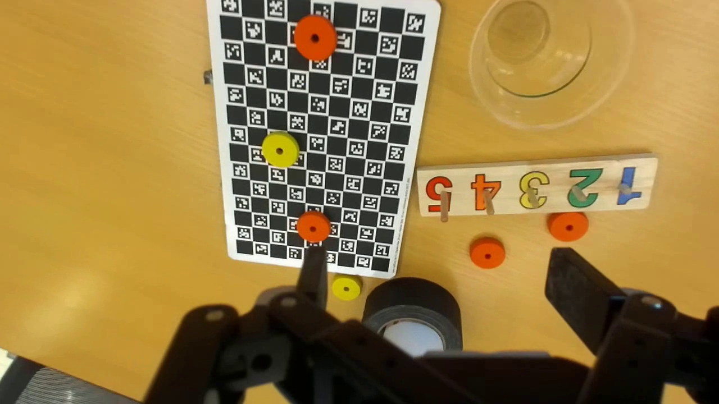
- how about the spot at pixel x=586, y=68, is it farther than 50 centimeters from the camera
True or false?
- false
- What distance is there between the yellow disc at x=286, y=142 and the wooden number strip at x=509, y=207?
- About 22.9 centimeters.
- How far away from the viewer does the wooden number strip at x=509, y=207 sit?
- About 41.2 centimeters from the camera.
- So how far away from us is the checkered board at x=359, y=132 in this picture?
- Estimated at 39.9 centimeters.
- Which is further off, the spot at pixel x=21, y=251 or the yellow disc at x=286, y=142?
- My answer is the spot at pixel x=21, y=251.
